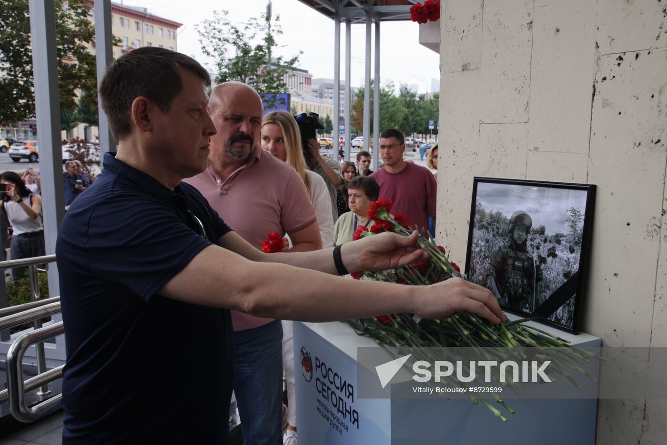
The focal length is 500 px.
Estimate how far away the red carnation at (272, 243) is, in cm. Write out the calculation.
Edges: (260, 244), (284, 244)
Physical size ≈ 9.3 cm
Size in pixels = 284 - 260 = 24 px
Depth = focal length * physical size / size in pixels = 500 * 9.3 / 24 = 193.8 cm
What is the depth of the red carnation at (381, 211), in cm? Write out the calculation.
Edges: (367, 216), (393, 216)
Physical size ≈ 9.8 cm
Size in pixels = 393 - 367 = 26 px
Depth = focal length * physical size / size in pixels = 500 * 9.8 / 26 = 188.5 cm
